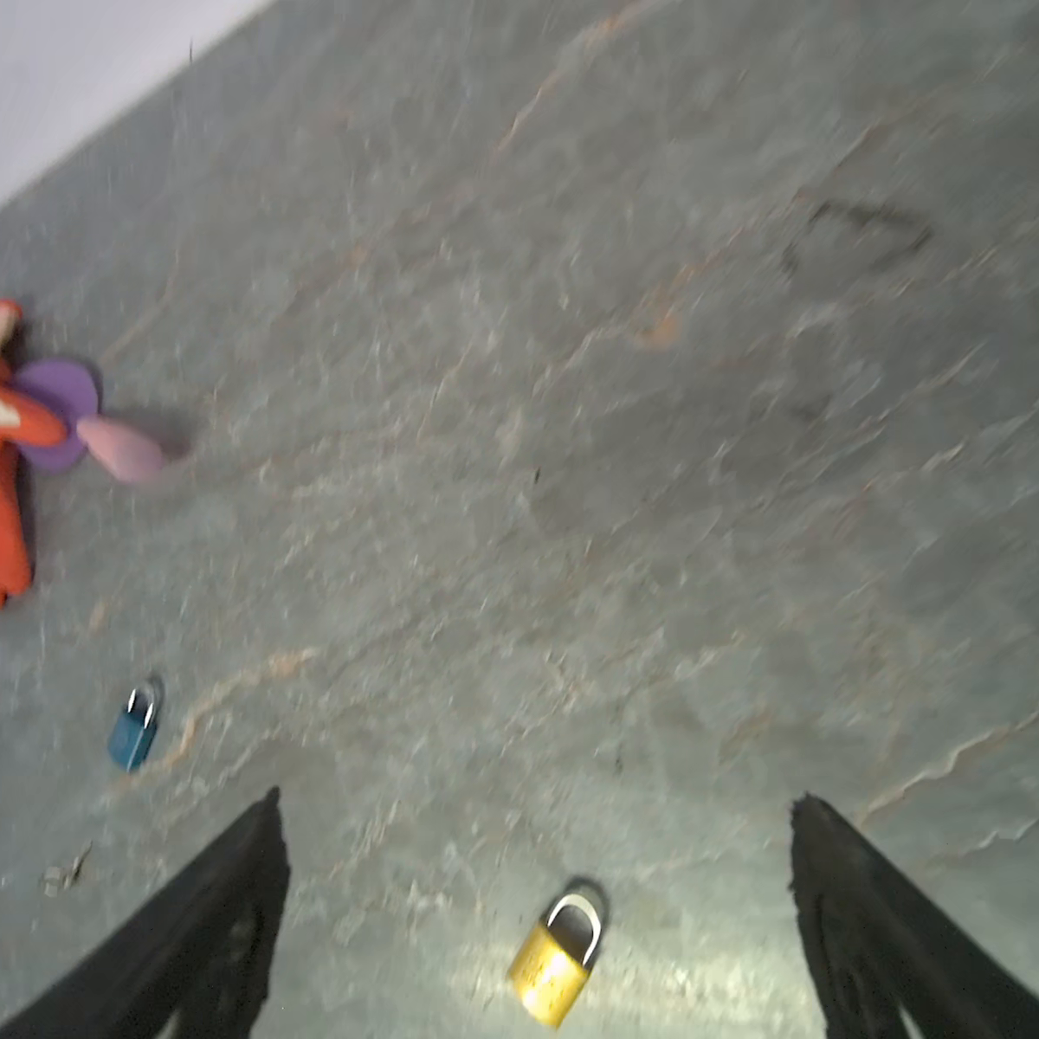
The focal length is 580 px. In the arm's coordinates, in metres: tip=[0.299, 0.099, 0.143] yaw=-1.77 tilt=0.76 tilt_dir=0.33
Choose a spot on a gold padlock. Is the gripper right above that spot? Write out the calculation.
Gold padlock: at (557, 958)
Where the gripper would land: (690, 704)
Offset right in the picture ≈ -0.049 m
Offset up in the picture ≈ -0.084 m
Picture right, in the arm's axes = (cos(yaw), sin(yaw)) = (cos(-1.77), sin(-1.77)) = (-0.198, -0.980)
Picture up, in the arm's axes = (-sin(yaw), cos(yaw)) = (0.980, -0.198)
Move = offset right × picture right + offset up × picture up = -0.049 × (-0.198, -0.980) + (-0.084) × (0.980, -0.198) = (-0.073, 0.065) m
New position = tip + move = (0.299, 0.099) + (-0.073, 0.065) = (0.226, 0.164) m
Distance to move = √((-0.073)² + 0.065²) = 0.098 m
Lined up (within 0.02 m)? 0.098 ≥ 0.02, so no
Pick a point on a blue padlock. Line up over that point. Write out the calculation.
Blue padlock: at (135, 728)
Where the gripper would land: (690, 704)
Offset right in the picture ≈ -0.308 m
Offset up in the picture ≈ -0.030 m
Picture right, in the arm's axes = (cos(yaw), sin(yaw)) = (cos(-1.77), sin(-1.77)) = (-0.198, -0.980)
Picture up, in the arm's axes = (-sin(yaw), cos(yaw)) = (0.980, -0.198)
Move = offset right × picture right + offset up × picture up = -0.308 × (-0.198, -0.980) + (-0.030) × (0.980, -0.198) = (0.032, 0.308) m
New position = tip + move = (0.299, 0.099) + (0.032, 0.308) = (0.331, 0.407) m
Distance to move = √(0.032² + 0.308²) = 0.310 m
Lined up before the move (within 0.02 m)? 0.310 ≥ 0.02, so no
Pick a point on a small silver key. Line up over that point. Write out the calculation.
Small silver key: at (66, 873)
Where the gripper would land: (690, 704)
Offset right in the picture ≈ -0.375 m
Offset up in the picture ≈ -0.114 m
Picture right, in the arm's axes = (cos(yaw), sin(yaw)) = (cos(-1.77), sin(-1.77)) = (-0.198, -0.980)
Picture up, in the arm's axes = (-sin(yaw), cos(yaw)) = (0.980, -0.198)
Move = offset right × picture right + offset up × picture up = -0.375 × (-0.198, -0.980) + (-0.114) × (0.980, -0.198) = (-0.037, 0.390) m
New position = tip + move = (0.299, 0.099) + (-0.037, 0.390) = (0.262, 0.489) m
Distance to move = √((-0.037)² + 0.390²) = 0.392 m
Lined up before the move (within 0.02 m)? 0.392 ≥ 0.02, so no
